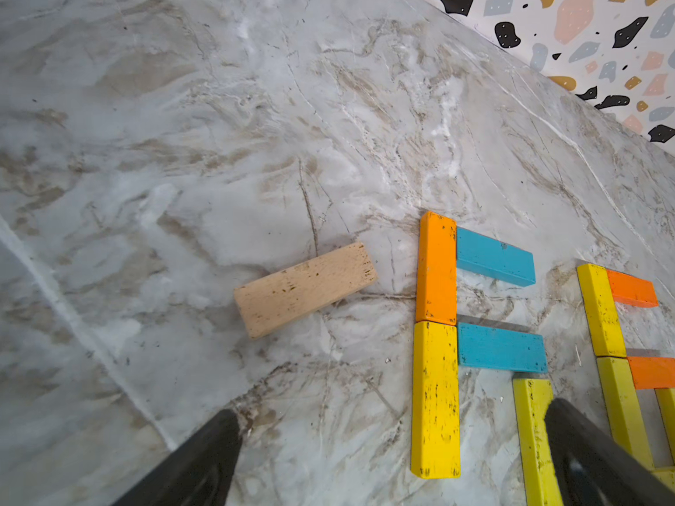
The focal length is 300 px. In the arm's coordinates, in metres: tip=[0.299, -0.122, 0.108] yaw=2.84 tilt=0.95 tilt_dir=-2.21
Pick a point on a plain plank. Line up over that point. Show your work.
Plain plank: at (292, 292)
Spot straight below the gripper: (312, 407)
Offset right in the picture ≈ -0.022 m
Offset up in the picture ≈ 0.060 m
Picture right, in the arm's axes = (cos(yaw), sin(yaw)) = (cos(2.84), sin(2.84)) = (-0.955, 0.297)
Picture up, in the arm's axes = (-sin(yaw), cos(yaw)) = (-0.297, -0.955)
Move = offset right · picture right + offset up · picture up = -0.022 · (-0.955, 0.297) + 0.060 · (-0.297, -0.955) = (0.003, -0.064) m
New position = tip + move = (0.299, -0.122) + (0.003, -0.064) = (0.302, -0.186) m
Length of the move = √(0.003² + (-0.064)²) = 0.064 m
Lined up before moving (within 0.02 m)? 0.064 ≥ 0.02, so no
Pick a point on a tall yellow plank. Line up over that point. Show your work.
Tall yellow plank: at (435, 440)
Spot straight below the gripper: (312, 407)
Offset right in the picture ≈ 0.076 m
Offset up in the picture ≈ -0.018 m
Picture right, in the arm's axes = (cos(yaw), sin(yaw)) = (cos(2.84), sin(2.84)) = (-0.955, 0.297)
Picture up, in the arm's axes = (-sin(yaw), cos(yaw)) = (-0.297, -0.955)
Move = offset right · picture right + offset up · picture up = 0.076 · (-0.955, 0.297) + (-0.018) · (-0.297, -0.955) = (-0.067, 0.040) m
New position = tip + move = (0.299, -0.122) + (-0.067, 0.040) = (0.232, -0.082) m
Length of the move = √((-0.067)² + 0.040²) = 0.078 m
Lined up before moving (within 0.02 m)? 0.078 ≥ 0.02, so no
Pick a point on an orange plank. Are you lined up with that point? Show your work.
Orange plank: at (656, 372)
Spot straight below the gripper: (312, 407)
Offset right in the picture ≈ 0.353 m
Offset up in the picture ≈ 0.025 m
Picture right, in the arm's axes = (cos(yaw), sin(yaw)) = (cos(2.84), sin(2.84)) = (-0.955, 0.297)
Picture up, in the arm's axes = (-sin(yaw), cos(yaw)) = (-0.297, -0.955)
Move = offset right · picture right + offset up · picture up = 0.353 · (-0.955, 0.297) + 0.025 · (-0.297, -0.955) = (-0.345, 0.081) m
New position = tip + move = (0.299, -0.122) + (-0.345, 0.081) = (-0.046, -0.041) m
Length of the move = √((-0.345)² + 0.081²) = 0.354 m
Lined up (within 0.02 m)? 0.354 ≥ 0.02, so no
